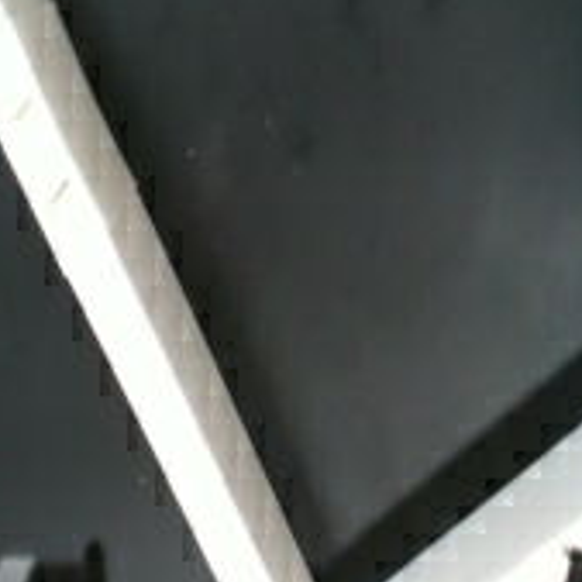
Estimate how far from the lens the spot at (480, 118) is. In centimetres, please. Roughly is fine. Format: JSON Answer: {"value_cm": 21}
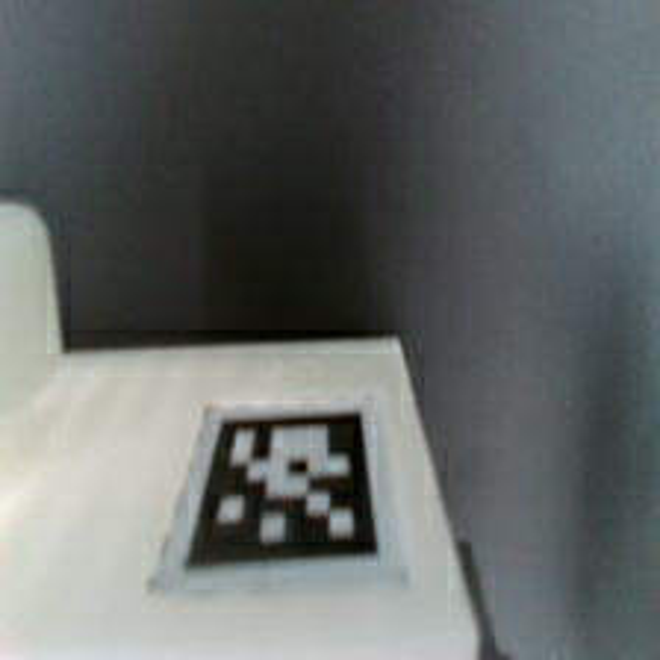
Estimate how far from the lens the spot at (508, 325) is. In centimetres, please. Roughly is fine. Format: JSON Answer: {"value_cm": 9}
